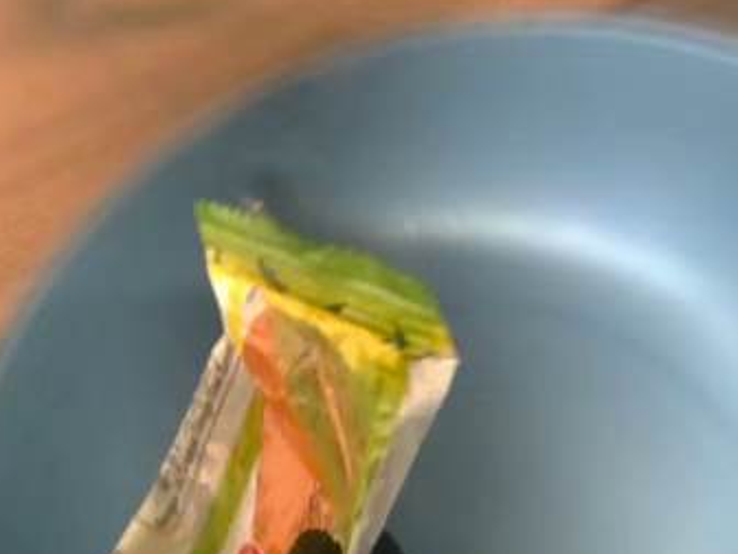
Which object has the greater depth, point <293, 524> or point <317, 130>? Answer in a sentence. Ranking point <293, 524> and point <317, 130> by depth, the farther comes out as point <317, 130>.
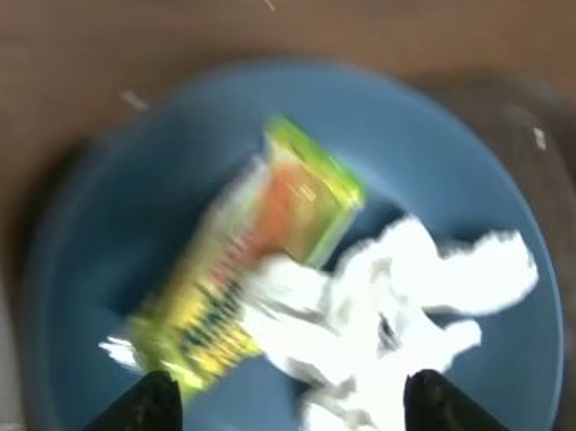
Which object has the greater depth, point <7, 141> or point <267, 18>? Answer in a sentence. Ranking point <7, 141> and point <267, 18> by depth, the farther comes out as point <267, 18>.
